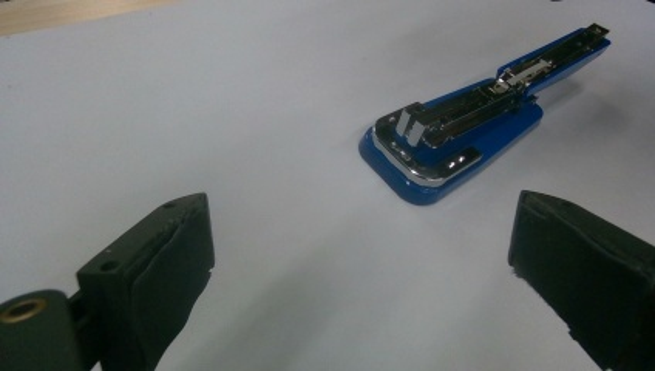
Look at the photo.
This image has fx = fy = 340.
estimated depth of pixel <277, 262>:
0.155 m
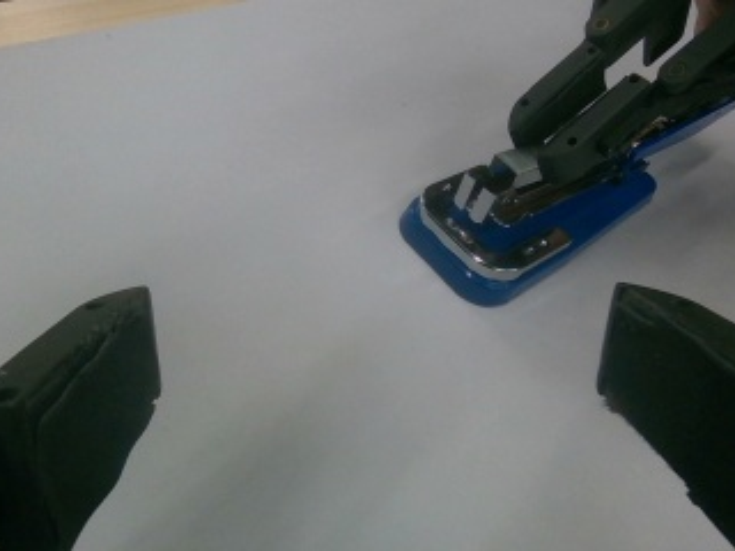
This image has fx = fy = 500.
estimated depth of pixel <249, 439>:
0.148 m
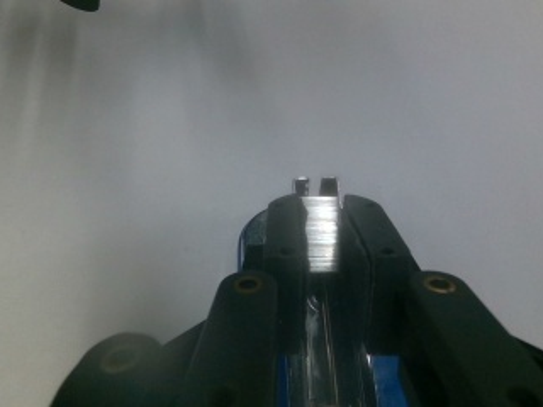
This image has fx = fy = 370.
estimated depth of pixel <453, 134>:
0.174 m
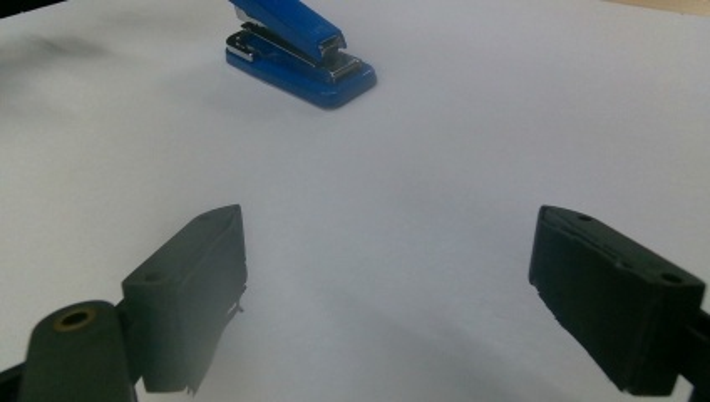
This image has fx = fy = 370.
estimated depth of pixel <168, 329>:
0.064 m
